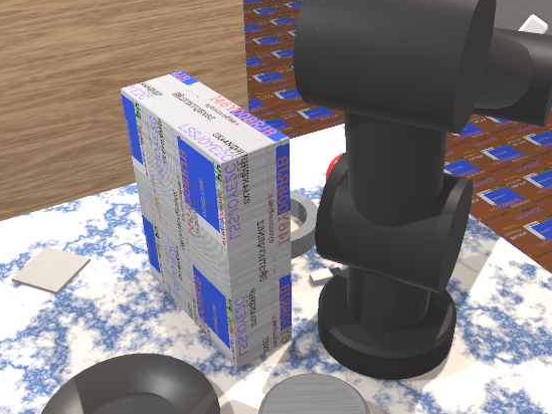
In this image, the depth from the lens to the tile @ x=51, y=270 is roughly 68.9 cm.
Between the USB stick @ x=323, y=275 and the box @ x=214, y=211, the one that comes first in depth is the box.
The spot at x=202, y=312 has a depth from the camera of 59.8 cm.
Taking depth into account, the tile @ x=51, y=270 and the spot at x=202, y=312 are 19.2 cm apart.
